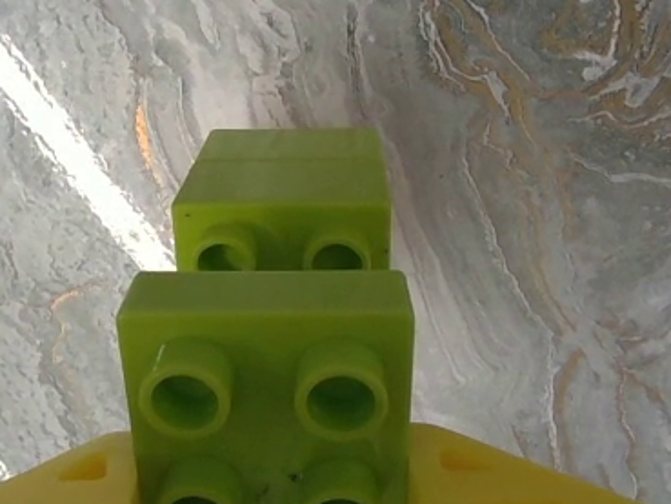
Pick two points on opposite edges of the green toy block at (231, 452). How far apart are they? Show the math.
Real span: about 3.0 cm
Opposite edges: (135, 452), (406, 452)
Span in the image = 406 - 135 = 271 px
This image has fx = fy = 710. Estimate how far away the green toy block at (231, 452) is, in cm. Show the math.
Depth = focal length * real span / span in the image = 710 * 3.0 / 271 = 7.9 cm
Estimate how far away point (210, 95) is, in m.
0.175
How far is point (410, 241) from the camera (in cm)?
18.4
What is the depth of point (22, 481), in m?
0.077
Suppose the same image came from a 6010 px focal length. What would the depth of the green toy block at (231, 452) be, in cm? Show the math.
Depth = focal length * real span / span in the image = 6010 * 3.0 / 271 = 66.5 cm
